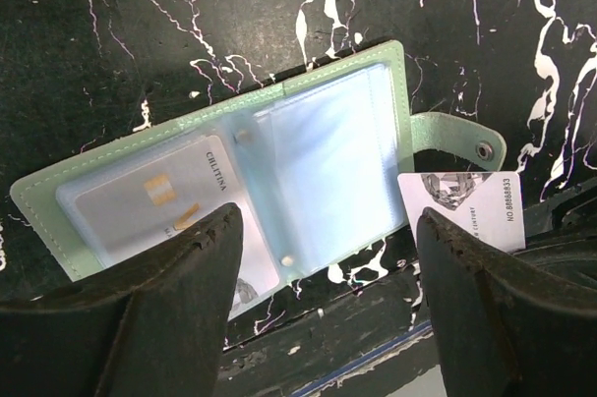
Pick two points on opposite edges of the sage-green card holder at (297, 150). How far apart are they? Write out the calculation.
Real size: about 17.9 cm
Opposite edges: (65, 271), (459, 117)
Size in pixels = sqrt((459 - 65)^2 + (271 - 117)^2) = 423 px
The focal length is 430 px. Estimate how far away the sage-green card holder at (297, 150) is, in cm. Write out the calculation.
Distance = focal length * real size / size in pixels = 430 * 17.9 / 423 = 18.2 cm
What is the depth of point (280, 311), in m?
0.23
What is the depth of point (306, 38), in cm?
17.1
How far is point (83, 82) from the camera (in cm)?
14.0
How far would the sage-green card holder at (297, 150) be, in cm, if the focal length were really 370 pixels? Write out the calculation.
Distance = focal length * real size / size in pixels = 370 * 17.9 / 423 = 15.7 cm
